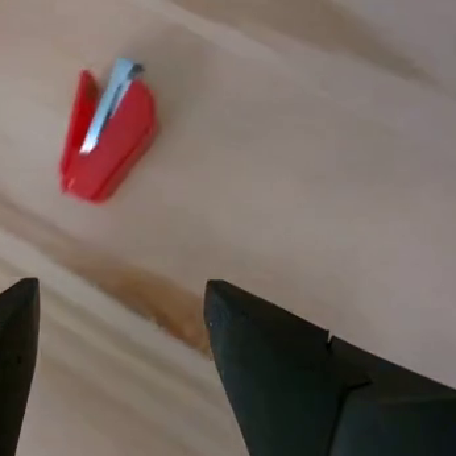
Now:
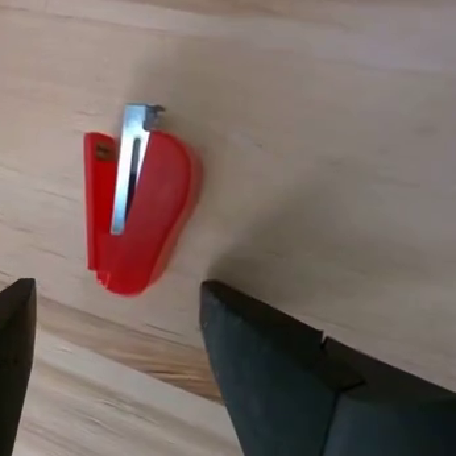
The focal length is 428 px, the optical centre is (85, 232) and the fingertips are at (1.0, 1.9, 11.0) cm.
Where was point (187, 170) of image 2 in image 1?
[150, 116]
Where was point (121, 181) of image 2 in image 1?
[100, 113]
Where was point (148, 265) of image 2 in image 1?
[102, 182]
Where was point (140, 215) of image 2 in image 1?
[106, 143]
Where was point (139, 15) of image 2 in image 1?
out of view
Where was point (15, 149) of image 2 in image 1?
[17, 70]
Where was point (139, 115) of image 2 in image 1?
[126, 68]
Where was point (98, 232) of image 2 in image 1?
[72, 147]
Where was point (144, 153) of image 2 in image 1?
[122, 96]
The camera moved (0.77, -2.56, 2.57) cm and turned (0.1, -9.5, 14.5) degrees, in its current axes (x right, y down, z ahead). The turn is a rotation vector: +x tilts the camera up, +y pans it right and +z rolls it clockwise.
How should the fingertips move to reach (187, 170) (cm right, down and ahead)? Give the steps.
Match in image 1: (150, 116)
Lens distortion: small
Without the rotation = (150, 116) rotated by (-0.1, 9.5, -14.5) degrees = (192, 91)
Parallax in y = 91 - 170 = -79 px
Pixels from centre = 91 - 232 = -141 px
Depth = (focal length * move down - pixels from centre * move ahead) / parallax = (428 * (-2.56) - (-141) * 2.57) / (-79) = (-1095.68 - (-362.37)) / (-79) = -733.31 / (-79) = 9.3 cm
Right of the camera = (x - centre x) * depth / focal length = (187 - 85) * 9.3 / 428 = 2.2 cm
Down from the camera = (y - centre y) * depth / focal length = (170 - 232) * 9.3 / 428 = -1.3 cm
From the fingertips = (right, down, depth) - fingertips = (2.2, -1.3, 9.3) - (1.0, 1.9, 11.0) = (1.2, -3.2, -1.7) cm
Would the fingertips close on that exact spot? no
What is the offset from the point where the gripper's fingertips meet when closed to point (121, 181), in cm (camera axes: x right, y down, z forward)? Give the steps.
Match in image 1: (100, 113)
Lens distortion: small
Without the rotation = (100, 113) rotated by (-0.1, 9.5, -14.5) degrees = (140, 103)
Parallax in y = 103 - 181 = -78 px
Pixels from centre = 103 - 232 = -129 px
Depth = (focal length * move down - pixels from centre * move ahead) / parallax = (428 * (-2.56) - (-129) * 2.57) / (-78) = (-1095.68 - (-331.53)) / (-78) = -764.15 / (-78) = 9.8 cm
Right of the camera = (x - centre x) * depth / focal length = (121 - 85) * 9.8 / 428 = 0.8 cm
Down from the camera = (y - centre y) * depth / focal length = (181 - 232) * 9.8 / 428 = -1.2 cm
From the fingertips = (right, down, depth) - fingertips = (0.8, -1.2, 9.8) - (1.0, 1.9, 11.0) = (-0.2, -3.1, -1.2) cm
Would the fingertips close on that exact spot? no
